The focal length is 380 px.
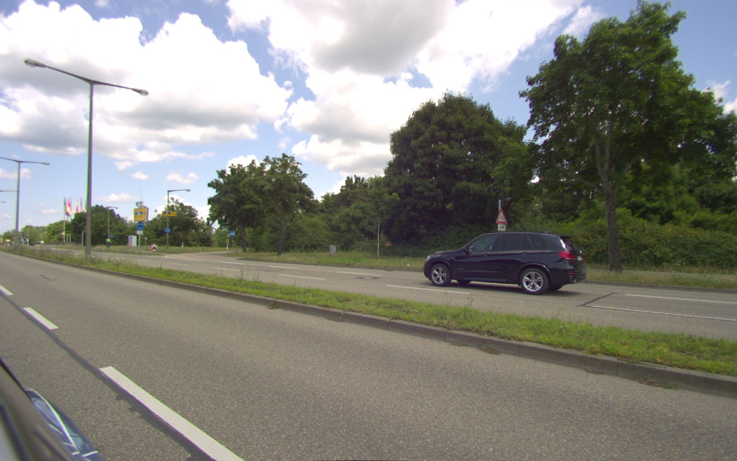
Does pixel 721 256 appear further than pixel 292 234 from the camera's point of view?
No

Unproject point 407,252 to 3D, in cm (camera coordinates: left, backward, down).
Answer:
(-341, -2933, 172)

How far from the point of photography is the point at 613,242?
372 inches

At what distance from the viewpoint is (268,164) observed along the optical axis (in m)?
34.3

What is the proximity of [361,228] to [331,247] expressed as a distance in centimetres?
386

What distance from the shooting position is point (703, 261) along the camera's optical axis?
703 inches

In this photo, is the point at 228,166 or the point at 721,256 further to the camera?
the point at 228,166

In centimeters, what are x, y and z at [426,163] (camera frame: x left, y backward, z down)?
(-444, -2685, -446)

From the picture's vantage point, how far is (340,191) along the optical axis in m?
61.7

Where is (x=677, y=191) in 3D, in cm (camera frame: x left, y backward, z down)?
(-2464, -3000, -286)

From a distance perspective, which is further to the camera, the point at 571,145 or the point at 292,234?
the point at 292,234

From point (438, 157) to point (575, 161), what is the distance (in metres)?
9.31

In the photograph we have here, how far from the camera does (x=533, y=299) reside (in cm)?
957

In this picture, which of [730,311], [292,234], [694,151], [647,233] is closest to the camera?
[730,311]

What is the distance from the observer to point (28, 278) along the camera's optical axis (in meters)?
14.6

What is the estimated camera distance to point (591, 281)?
9.58 metres

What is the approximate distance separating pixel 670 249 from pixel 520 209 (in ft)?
35.3

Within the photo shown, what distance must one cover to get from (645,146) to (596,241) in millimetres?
8596

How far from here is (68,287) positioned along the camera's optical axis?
11.7m

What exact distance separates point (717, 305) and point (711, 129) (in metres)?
7.79

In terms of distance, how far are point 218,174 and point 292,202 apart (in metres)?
22.0

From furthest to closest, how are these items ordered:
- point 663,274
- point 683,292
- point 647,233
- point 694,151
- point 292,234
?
point 292,234, point 647,233, point 694,151, point 663,274, point 683,292

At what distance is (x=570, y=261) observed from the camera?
32.5 ft
